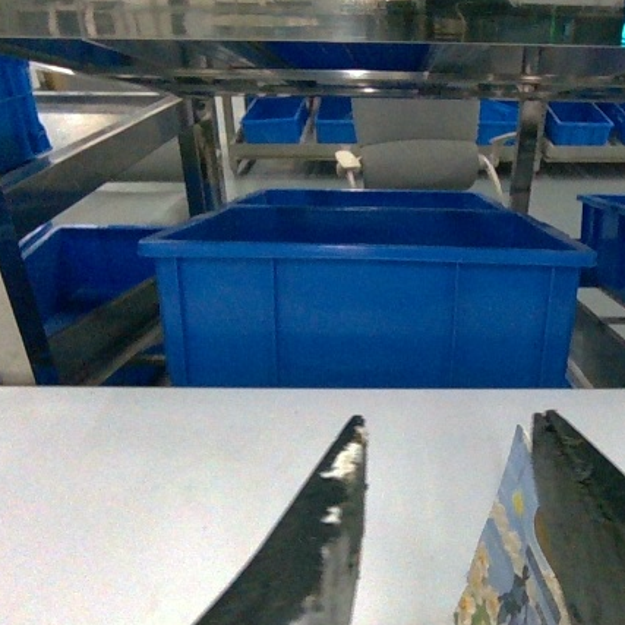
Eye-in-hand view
Q1. Give the lateral move that would center the gripper on the flower gift bag at x=505, y=568.
A1. 4.6 centimeters to the right

Q2. Approach-axis distance from fingertips to the flower gift bag at x=505, y=568, please.
A2. Roughly 11.6 centimeters

